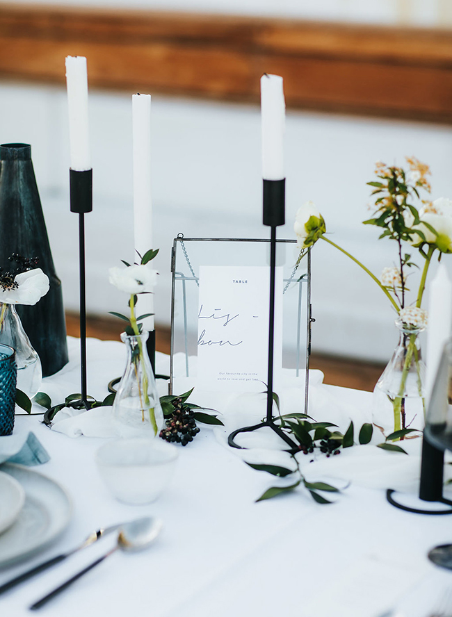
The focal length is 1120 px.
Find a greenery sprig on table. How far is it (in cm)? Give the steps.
Pixel: (308, 445)
Edge pixels: (256, 499), (351, 422)
Span in pixels = sqrt((351 - 256)^2 + (499 - 422)^2) = 122 px
True span ≈ 13.8 cm
Depth = focal length * true span / span in pixels = 1120 * 13.8 / 122 = 126.7 cm
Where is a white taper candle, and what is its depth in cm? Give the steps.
Pixel: (142, 190)
Edge pixels: (140, 94), (147, 328)
Span in pixels = sqrt((147 - 140)^2 + (328 - 94)^2) = 234 px
True span ≈ 28.0 cm
Depth = focal length * true span / span in pixels = 1120 * 28.0 / 234 = 134.0 cm
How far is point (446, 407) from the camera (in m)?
1.066
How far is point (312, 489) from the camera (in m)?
1.182
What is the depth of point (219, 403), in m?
1.376
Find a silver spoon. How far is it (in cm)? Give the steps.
Pixel: (126, 543)
Edge pixels: (30, 609), (159, 519)
Span in pixels = sqrt((159 - 30)^2 + (609 - 519)^2) = 157 px
True span ≈ 15.3 cm
Depth = focal length * true span / span in pixels = 1120 * 15.3 / 157 = 109.1 cm
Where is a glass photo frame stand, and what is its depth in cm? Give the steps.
Pixel: (237, 257)
Edge pixels: (172, 296), (311, 307)
Span in pixels = sqrt((311 - 172)^2 + (307 - 296)^2) = 139 px
True span ≈ 17.0 cm
Depth = focal length * true span / span in pixels = 1120 * 17.0 / 139 = 137.0 cm
